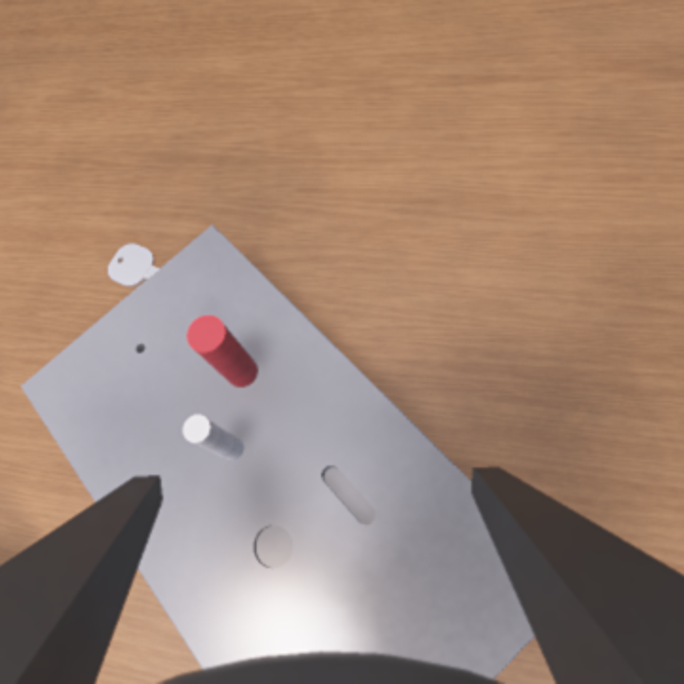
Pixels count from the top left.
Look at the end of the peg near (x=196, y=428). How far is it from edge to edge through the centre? 0.9 cm
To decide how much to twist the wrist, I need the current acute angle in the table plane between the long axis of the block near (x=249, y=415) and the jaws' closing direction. 50°
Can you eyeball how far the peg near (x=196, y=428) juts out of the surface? 3.9 cm
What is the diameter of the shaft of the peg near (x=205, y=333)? 1.3 cm
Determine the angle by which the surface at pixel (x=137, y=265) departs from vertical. 89°
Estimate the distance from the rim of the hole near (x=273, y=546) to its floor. 0.4 cm
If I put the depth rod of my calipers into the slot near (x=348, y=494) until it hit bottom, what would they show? 0.7 cm
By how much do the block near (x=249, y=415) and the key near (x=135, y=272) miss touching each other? 1.7 cm
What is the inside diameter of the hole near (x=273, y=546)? 1.4 cm
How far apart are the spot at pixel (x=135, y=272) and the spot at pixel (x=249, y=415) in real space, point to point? 13.3 cm
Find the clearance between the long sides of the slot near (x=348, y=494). 0.7 cm
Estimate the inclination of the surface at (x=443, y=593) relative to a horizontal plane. 0°
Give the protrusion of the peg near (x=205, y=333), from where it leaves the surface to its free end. 4.2 cm
